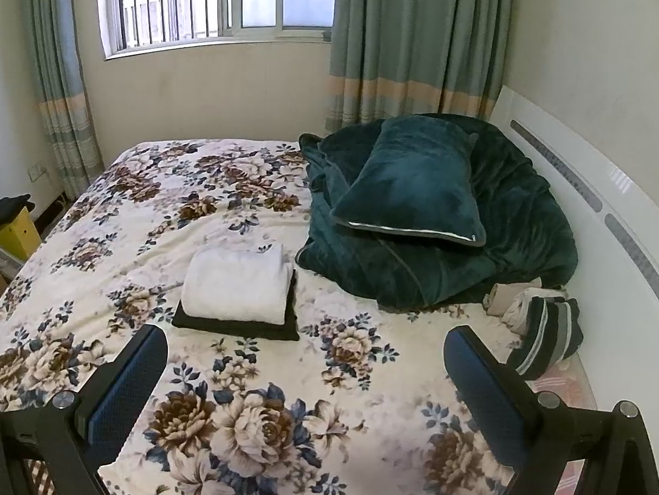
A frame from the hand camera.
1. Let me check the distance from the garment @ (227, 285) to the floral blanket @ (335, 447). Reply in plain English.
Measured point to point, the garment @ (227, 285) and the floral blanket @ (335, 447) are 44.6 cm apart.
2. Let's figure out how wide the garment @ (227, 285) is. Reply in plain English.
The span of the garment @ (227, 285) from edge to edge is 26.1 cm.
3. Which would the camera see as farther away: the floral blanket @ (335, 447) or the matching teal pillow @ (410, 187)? Reply in plain English.
In this photo, of the floral blanket @ (335, 447) and the matching teal pillow @ (410, 187), the more distant one is the matching teal pillow.
